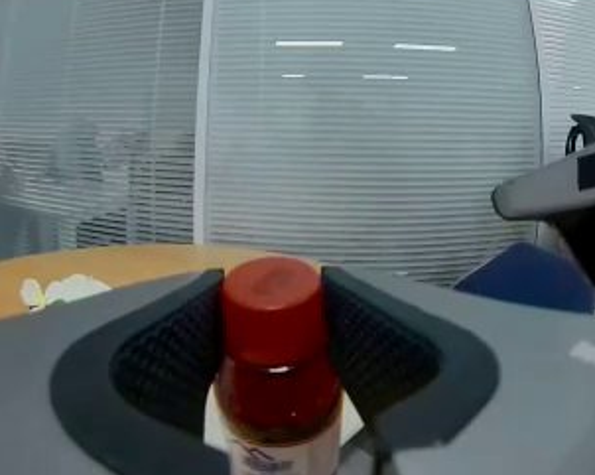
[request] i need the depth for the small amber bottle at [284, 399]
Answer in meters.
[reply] approx. 0.120 m
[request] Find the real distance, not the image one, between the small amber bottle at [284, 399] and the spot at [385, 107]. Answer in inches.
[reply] approx. 33.1 in
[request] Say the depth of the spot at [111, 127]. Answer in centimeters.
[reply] approx. 80.7 cm
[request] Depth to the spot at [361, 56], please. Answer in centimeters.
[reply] approx. 74.4 cm
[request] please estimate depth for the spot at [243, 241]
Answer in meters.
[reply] approx. 0.913 m
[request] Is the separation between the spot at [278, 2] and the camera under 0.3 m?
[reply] no
